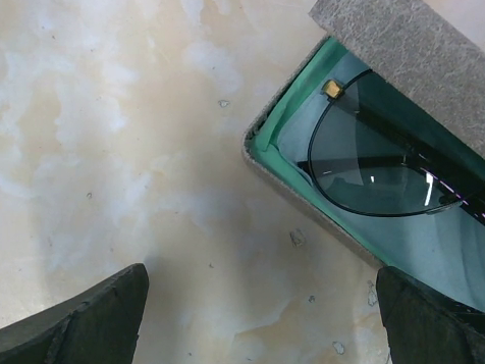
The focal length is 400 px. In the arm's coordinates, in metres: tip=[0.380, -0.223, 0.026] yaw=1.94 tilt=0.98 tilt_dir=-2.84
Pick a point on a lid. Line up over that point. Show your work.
Lid: pixel (378, 18)
Spot straight below the gripper: (260, 276)
Gap right in the picture ≈ 0.022 m
Gap up in the picture ≈ 0.061 m
Picture right, in the arm's axes = (cos(yaw), sin(yaw)) = (cos(1.94), sin(1.94)) = (-0.361, 0.933)
Picture up, in the arm's axes = (-sin(yaw), cos(yaw)) = (-0.933, -0.361)
Move = gap right × picture right + gap up × picture up = 0.022 × (-0.361, 0.933) + 0.061 × (-0.933, -0.361) = (-0.065, -0.001) m
Goal = tip + move = (0.380, -0.223) + (-0.065, -0.001) = (0.315, -0.224) m
Distance to move = √((-0.065)² + (-0.001)²) = 0.065 m
Already lined up (within 0.02 m)? 0.065 ≥ 0.02, so no
